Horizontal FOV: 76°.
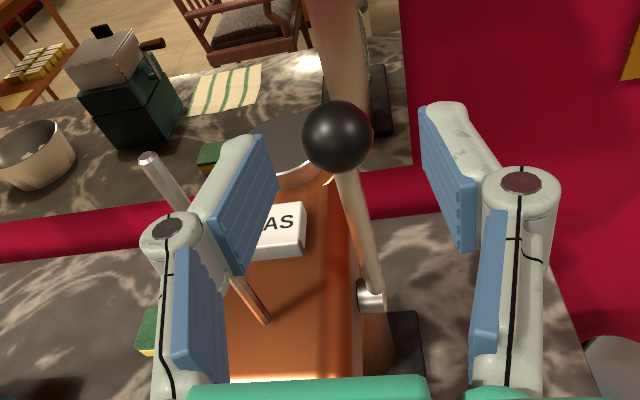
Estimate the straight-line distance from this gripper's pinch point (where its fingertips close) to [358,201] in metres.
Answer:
0.039

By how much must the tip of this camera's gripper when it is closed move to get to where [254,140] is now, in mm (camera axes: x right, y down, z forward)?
(-28, -9, 3)

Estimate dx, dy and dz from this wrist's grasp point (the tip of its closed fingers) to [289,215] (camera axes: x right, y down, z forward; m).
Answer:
(-0.024, 0.019, 0.098)

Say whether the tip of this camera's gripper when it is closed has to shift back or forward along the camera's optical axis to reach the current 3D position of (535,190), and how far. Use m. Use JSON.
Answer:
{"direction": "back", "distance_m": 0.045}

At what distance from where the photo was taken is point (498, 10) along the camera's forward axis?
17.39 inches

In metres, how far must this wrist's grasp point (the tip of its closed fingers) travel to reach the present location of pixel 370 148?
0.019

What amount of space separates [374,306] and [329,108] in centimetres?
12.4

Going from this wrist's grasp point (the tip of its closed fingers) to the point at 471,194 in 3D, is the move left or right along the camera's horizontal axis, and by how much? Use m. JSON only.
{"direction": "right", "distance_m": 0.027}

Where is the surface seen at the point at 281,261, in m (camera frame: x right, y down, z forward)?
(-0.021, 0.033, 0.220)

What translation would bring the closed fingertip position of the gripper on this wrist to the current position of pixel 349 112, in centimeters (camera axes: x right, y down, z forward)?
(0.3, -1.8, 0.7)

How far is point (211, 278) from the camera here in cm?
10.2

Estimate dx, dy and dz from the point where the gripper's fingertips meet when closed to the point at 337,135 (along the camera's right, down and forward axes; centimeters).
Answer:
(-0.1, -1.1, 0.5)

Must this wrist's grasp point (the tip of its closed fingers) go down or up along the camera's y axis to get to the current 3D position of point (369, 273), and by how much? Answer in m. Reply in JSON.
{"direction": "down", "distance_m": 0.046}

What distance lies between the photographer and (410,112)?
0.545 metres

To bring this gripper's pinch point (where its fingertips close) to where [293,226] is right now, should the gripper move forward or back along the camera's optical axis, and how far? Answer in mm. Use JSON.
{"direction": "forward", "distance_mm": 92}

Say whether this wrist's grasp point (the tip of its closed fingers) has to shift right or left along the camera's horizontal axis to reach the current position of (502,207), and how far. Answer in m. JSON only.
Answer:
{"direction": "right", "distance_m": 0.030}

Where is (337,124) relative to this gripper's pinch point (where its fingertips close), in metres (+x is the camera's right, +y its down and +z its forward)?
(-0.001, -0.014, 0.005)

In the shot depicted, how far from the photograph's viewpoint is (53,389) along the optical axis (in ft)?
2.005
